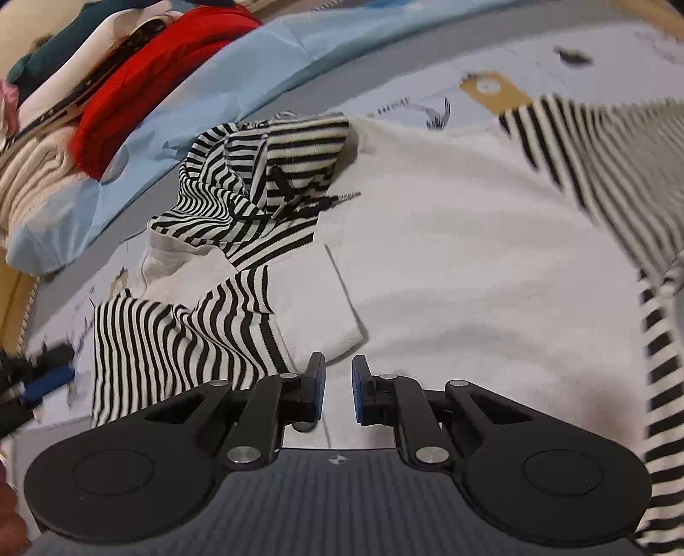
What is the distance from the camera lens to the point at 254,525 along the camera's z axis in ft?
0.126

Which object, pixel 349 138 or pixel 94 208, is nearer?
pixel 349 138

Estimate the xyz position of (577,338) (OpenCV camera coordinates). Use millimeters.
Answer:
(146, 31, 156)

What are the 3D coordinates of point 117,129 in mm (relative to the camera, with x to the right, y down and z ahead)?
(-515, -365, 536)

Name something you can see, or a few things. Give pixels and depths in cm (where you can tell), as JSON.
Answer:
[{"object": "printed bed sheet", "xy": [620, 47]}, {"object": "red garment", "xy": [140, 73], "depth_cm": 45.4}, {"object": "striped hood", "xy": [256, 171], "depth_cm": 30.3}, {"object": "light blue cloth", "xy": [192, 86], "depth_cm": 49.5}]

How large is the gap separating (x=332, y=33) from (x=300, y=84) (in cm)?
11.9

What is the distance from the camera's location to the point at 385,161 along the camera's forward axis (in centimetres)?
29.5

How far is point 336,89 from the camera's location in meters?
0.410

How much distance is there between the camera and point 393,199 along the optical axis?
27.0 centimetres

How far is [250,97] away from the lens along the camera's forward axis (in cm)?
49.7

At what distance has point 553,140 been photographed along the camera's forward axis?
0.709 feet

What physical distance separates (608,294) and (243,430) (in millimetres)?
222

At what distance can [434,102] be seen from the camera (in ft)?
1.008

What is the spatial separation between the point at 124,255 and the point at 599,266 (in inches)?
26.04

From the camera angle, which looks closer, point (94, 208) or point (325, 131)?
point (325, 131)

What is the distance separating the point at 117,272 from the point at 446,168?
549mm

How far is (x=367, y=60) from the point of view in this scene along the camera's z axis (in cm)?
41.8

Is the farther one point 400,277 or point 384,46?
point 384,46
